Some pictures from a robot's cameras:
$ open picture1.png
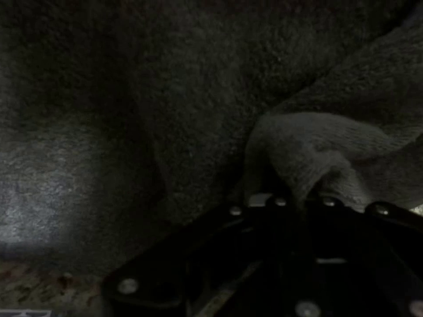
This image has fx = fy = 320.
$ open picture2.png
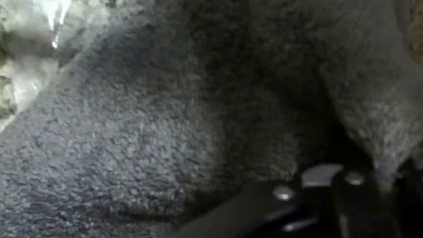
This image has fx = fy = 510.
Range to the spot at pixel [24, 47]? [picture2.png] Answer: 28.2 cm
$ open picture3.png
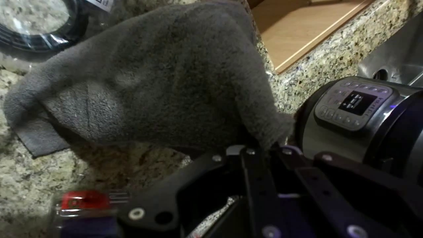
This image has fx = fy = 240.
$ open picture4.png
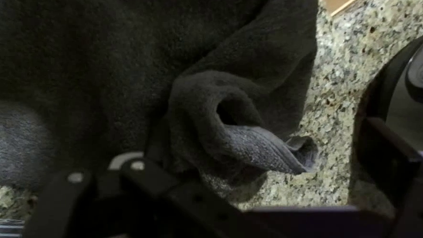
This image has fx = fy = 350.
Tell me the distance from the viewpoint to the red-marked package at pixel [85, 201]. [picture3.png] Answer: 36.0 cm
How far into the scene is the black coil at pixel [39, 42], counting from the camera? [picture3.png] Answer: 30.5 cm
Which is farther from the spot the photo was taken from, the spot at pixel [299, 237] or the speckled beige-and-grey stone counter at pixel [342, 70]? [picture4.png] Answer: The speckled beige-and-grey stone counter at pixel [342, 70]
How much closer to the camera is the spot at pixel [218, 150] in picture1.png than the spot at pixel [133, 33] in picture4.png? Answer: 10.6 cm
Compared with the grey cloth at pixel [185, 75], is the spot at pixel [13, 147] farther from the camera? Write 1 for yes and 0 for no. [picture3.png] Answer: 1
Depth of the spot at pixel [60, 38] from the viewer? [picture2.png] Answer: 28.5 cm
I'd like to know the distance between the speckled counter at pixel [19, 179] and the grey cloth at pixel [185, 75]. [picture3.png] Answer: 35.1 cm
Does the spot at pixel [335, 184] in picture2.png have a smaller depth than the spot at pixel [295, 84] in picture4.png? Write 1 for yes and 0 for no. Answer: 1
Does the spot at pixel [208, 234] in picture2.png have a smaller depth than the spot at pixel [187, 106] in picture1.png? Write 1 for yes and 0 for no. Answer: 1
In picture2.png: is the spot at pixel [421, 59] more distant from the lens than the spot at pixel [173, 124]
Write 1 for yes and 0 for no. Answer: 1
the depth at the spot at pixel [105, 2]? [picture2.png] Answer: 29.0 cm
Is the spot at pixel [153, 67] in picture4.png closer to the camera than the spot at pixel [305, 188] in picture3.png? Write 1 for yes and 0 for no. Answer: 0
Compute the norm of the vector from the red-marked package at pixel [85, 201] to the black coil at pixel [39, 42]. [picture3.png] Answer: 22.7 cm
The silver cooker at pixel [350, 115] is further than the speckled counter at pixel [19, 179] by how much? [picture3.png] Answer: 7.4 cm
